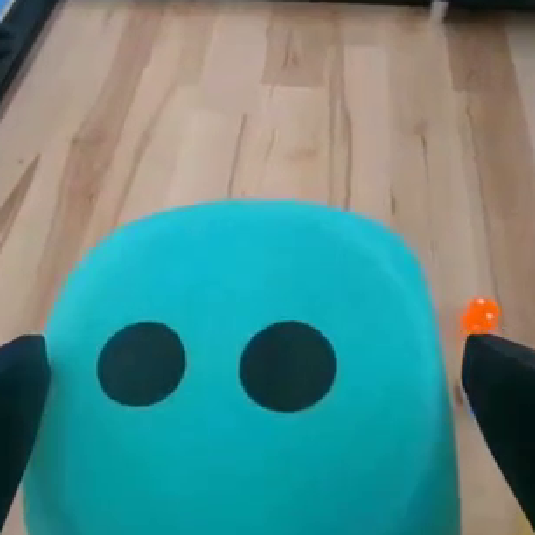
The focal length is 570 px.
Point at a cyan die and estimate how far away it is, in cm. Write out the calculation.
Location: (250, 375)
Edges: (53, 384), (444, 384)
Span in pixels = 444 - 53 = 391 px
True span ≈ 7.4 cm
Distance = focal length * true span / span in pixels = 570 * 7.4 / 391 = 10.8 cm
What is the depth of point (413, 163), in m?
0.352
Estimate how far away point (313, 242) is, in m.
0.122
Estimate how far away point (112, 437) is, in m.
0.102
